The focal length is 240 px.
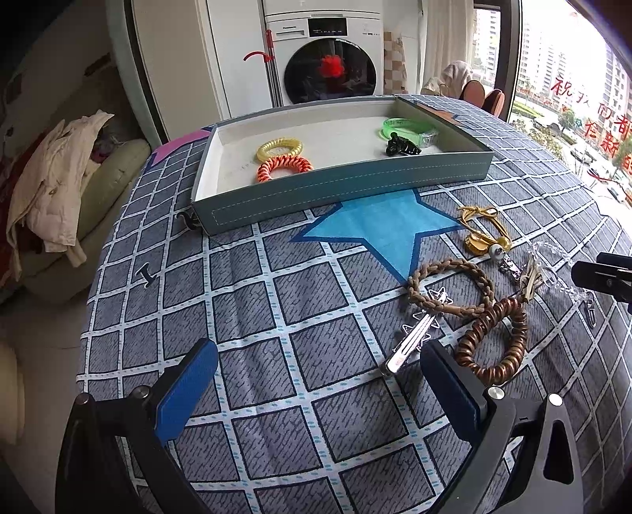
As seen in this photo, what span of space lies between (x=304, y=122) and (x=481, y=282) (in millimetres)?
312

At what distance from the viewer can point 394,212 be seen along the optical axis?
0.181 meters

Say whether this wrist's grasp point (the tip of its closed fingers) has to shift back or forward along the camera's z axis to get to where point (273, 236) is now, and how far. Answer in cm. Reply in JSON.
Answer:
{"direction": "forward", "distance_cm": 4.5}

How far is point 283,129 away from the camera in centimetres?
30.7

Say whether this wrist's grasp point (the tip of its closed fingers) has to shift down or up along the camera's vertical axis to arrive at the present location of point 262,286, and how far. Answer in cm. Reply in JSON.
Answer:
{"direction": "up", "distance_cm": 2.5}

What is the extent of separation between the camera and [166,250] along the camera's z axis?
0.601ft

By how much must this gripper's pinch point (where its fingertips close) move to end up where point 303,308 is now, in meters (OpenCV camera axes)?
(-0.009, -0.013, 0.009)

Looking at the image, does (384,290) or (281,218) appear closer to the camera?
(384,290)

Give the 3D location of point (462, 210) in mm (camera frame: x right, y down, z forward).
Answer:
(124, -52, 181)

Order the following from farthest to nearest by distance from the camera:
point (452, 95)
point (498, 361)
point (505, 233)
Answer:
point (452, 95) → point (505, 233) → point (498, 361)

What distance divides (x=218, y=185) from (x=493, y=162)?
34.0cm

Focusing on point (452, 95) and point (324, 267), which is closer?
point (324, 267)

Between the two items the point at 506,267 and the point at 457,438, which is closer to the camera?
the point at 457,438

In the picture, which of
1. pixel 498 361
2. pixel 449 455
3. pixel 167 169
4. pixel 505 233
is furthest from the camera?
pixel 167 169

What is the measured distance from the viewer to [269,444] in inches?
3.69

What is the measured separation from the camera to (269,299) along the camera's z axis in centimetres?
14.3

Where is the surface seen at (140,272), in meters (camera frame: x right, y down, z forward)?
(-0.155, 0.002, 0.172)

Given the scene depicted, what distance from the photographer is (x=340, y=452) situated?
0.090 meters

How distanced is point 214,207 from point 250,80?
4.017 ft

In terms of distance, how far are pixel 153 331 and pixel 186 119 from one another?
3.310 ft

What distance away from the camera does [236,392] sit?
111 mm

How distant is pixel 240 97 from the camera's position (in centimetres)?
99.0

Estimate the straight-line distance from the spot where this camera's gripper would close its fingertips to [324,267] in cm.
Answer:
4.4

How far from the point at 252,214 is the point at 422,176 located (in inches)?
5.83

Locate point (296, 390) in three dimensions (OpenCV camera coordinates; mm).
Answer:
(-11, 60, 111)

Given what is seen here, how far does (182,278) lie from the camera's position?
161mm

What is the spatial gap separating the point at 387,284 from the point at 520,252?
0.410ft
